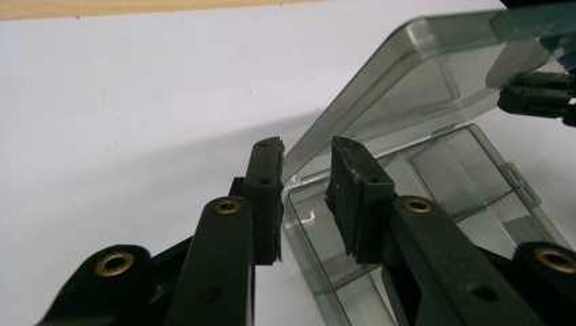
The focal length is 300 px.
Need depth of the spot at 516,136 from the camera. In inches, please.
13.3 in.
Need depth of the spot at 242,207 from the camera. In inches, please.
2.9 in.
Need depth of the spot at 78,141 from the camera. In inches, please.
8.3 in.
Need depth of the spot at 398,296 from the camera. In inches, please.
2.8 in.
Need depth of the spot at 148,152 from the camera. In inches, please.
8.6 in.
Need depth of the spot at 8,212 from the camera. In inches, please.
7.1 in.
